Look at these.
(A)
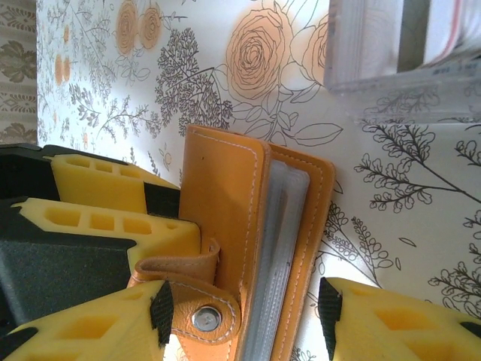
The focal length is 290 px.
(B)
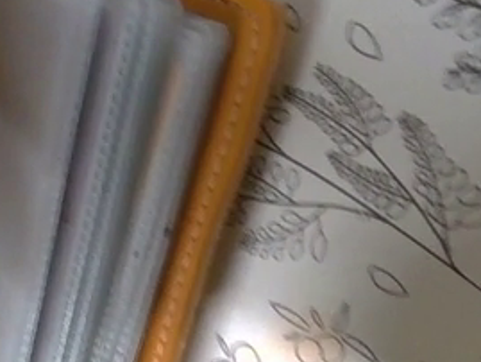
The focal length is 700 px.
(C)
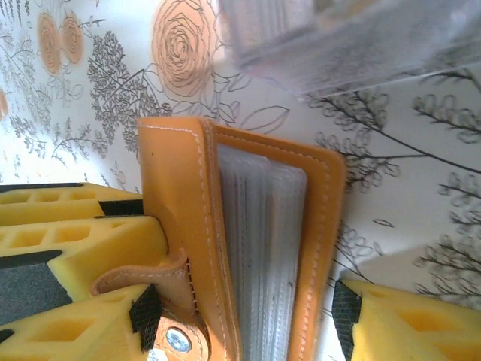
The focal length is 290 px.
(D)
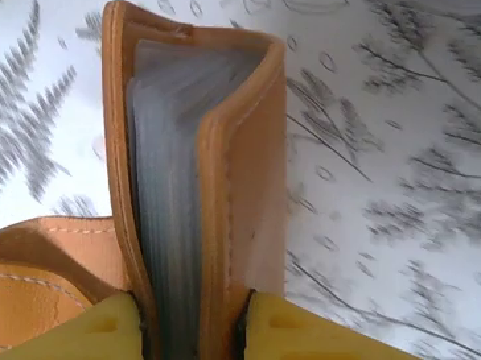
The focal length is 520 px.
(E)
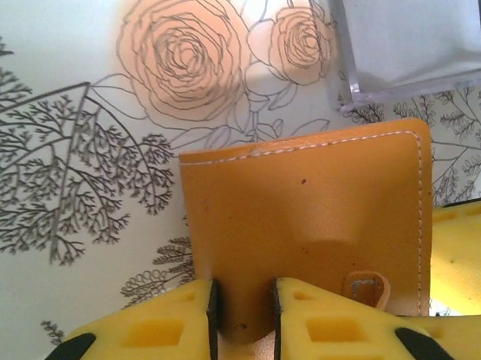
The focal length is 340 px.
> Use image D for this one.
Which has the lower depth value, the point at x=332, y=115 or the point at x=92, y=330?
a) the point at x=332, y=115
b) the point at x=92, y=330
b)
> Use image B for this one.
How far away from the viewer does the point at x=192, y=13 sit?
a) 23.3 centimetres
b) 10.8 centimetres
b)
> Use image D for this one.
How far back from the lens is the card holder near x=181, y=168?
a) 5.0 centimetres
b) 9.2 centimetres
b)
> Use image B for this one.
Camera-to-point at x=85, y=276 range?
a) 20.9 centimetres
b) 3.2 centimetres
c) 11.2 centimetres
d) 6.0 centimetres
c)
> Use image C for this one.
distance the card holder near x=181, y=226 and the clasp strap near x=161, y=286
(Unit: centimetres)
2.0 centimetres
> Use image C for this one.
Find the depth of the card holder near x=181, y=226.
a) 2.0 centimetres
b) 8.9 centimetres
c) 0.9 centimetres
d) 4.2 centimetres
b)
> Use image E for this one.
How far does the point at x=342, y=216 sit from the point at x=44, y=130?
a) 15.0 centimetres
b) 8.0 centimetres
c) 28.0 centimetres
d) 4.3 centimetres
b)
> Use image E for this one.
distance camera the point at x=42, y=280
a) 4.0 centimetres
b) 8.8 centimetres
b)
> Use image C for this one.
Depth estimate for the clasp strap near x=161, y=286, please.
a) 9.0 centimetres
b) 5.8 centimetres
a)
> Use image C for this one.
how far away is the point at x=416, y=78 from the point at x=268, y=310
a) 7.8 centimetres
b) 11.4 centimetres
a)
